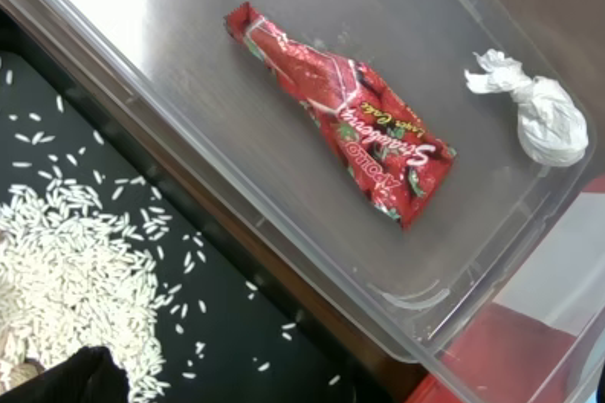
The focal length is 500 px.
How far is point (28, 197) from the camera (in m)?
0.222
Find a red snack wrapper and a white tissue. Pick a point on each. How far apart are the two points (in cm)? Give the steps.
Red snack wrapper: pixel (397, 157), depth: about 26.0 cm
White tissue: pixel (553, 138), depth: about 27.3 cm
Gap in the image plane: about 8.8 cm
Depth gap = 27.3 - 26.0 = 1.3 cm
Straight-line distance = sqrt(gap in the image plane^2 + depth gap^2) = sqrt(8.8^2 + 1.3^2) = 8.9 cm
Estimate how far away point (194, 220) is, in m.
0.243
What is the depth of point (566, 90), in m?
0.300
